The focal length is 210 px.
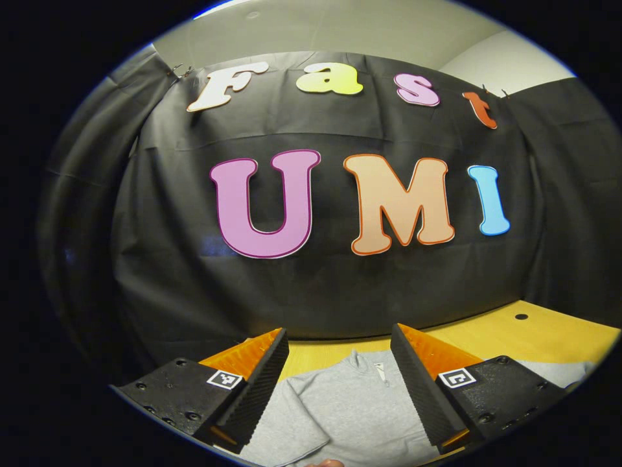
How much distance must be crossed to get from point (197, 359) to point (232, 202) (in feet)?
2.038

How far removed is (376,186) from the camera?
1.832ft

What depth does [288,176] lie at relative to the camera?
1.828 ft

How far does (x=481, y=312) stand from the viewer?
1.769 feet

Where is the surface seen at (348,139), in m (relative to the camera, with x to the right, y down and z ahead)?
(0.108, -0.331, 0.572)

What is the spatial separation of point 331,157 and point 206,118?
51.1 centimetres

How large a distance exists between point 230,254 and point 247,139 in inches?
15.77

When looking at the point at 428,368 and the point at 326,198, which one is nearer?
the point at 428,368

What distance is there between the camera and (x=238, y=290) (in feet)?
1.862

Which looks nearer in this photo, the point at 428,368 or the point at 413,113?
the point at 428,368

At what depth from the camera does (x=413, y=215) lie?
55.8 cm

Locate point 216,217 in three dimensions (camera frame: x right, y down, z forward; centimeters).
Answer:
(-28.3, -5.3, 56.9)

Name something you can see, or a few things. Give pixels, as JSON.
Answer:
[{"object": "folded sleeve", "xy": [287, 431]}]

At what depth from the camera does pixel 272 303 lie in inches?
22.35

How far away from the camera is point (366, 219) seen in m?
0.556

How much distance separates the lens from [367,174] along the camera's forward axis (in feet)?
1.833

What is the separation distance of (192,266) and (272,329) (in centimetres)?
33.2
